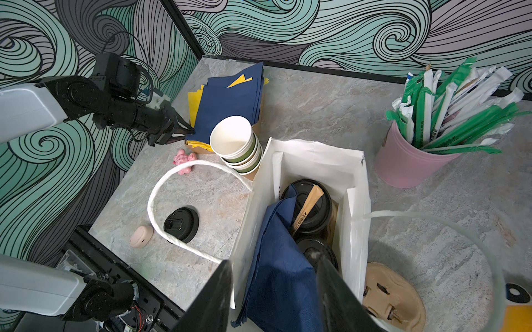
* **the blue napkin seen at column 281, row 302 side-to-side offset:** 0.5 inches to the right
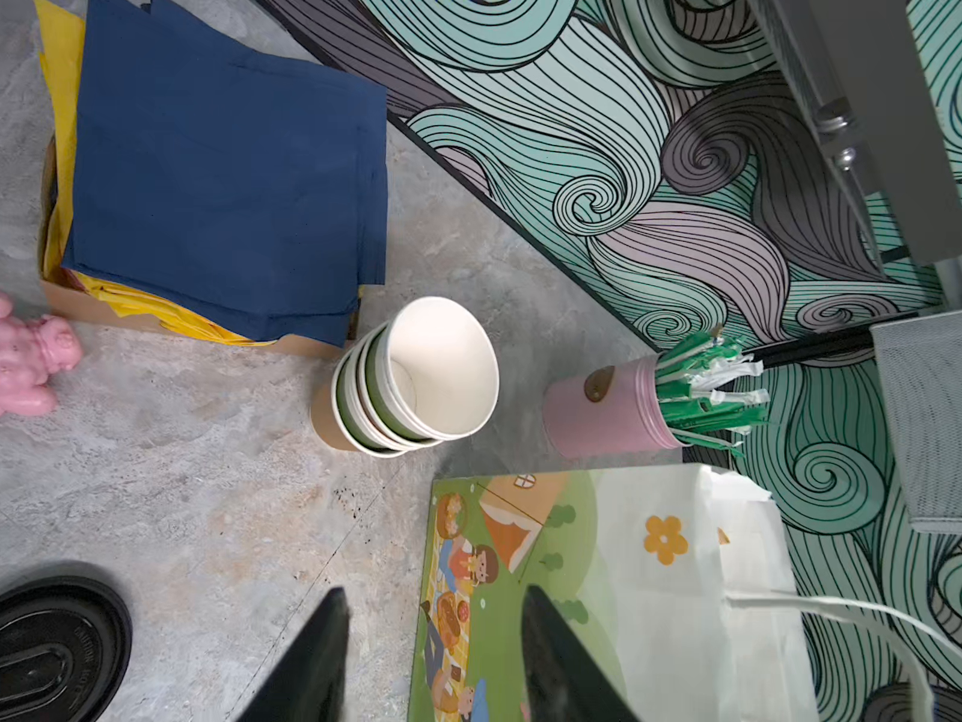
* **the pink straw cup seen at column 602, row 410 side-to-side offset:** 8.2 inches to the right
